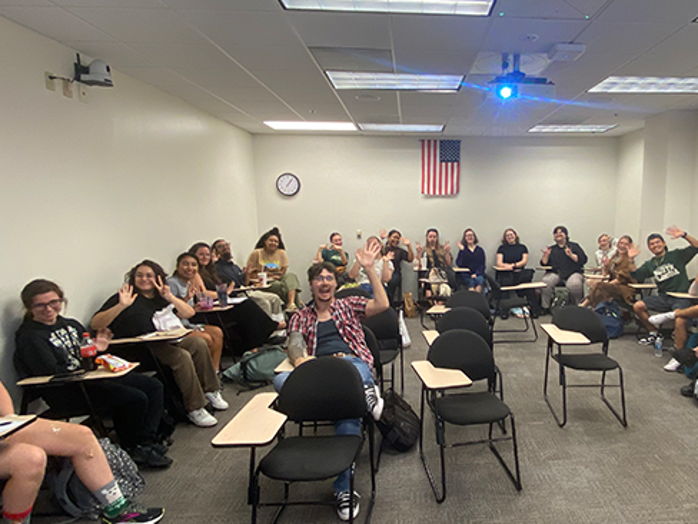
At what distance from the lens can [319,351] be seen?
316 cm

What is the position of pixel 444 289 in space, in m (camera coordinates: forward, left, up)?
(7.27, -1.69, -0.49)

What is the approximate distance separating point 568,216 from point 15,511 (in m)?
8.80

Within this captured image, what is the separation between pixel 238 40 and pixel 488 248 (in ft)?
20.5

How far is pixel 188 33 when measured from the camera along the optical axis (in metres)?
3.44

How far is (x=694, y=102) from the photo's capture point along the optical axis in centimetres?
540

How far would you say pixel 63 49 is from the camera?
3.73 meters

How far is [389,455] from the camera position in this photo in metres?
3.17

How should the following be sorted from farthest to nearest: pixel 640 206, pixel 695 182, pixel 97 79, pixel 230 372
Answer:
pixel 640 206 → pixel 695 182 → pixel 230 372 → pixel 97 79

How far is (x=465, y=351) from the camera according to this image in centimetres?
310

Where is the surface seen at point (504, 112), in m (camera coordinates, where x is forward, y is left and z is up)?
(6.11, -2.30, 2.19)

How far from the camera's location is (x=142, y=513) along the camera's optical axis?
2.63 meters

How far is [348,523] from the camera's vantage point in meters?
2.38

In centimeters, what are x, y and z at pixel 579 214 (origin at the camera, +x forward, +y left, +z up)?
(820, -467, 96)

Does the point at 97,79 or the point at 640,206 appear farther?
the point at 640,206

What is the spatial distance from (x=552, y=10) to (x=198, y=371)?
4.14 metres

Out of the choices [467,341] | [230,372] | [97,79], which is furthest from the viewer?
[230,372]

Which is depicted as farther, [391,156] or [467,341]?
[391,156]

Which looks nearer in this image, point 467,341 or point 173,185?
point 467,341

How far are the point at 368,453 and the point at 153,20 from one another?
3.52m

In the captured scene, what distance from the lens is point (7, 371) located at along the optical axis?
3173 millimetres

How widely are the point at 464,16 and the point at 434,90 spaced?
2006 millimetres

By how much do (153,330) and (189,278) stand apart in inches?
39.3
